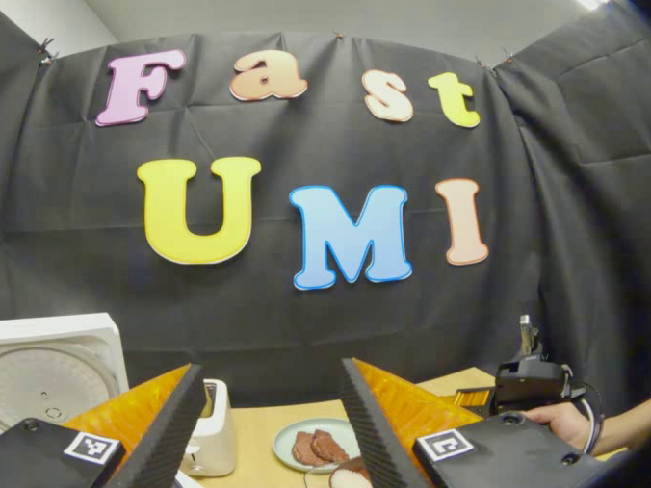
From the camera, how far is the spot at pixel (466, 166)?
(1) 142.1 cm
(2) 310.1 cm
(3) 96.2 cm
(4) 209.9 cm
3
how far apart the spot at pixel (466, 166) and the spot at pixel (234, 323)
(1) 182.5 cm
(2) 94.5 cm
2
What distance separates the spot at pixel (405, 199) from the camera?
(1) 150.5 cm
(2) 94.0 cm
2
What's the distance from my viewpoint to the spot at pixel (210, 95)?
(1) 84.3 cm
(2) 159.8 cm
1
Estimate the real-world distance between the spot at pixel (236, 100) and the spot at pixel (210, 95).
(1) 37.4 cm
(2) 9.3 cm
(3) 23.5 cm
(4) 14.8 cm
2
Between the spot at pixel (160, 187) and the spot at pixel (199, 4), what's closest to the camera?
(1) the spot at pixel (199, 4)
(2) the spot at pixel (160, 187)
2
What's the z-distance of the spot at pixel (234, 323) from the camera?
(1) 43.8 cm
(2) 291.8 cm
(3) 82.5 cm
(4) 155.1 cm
3
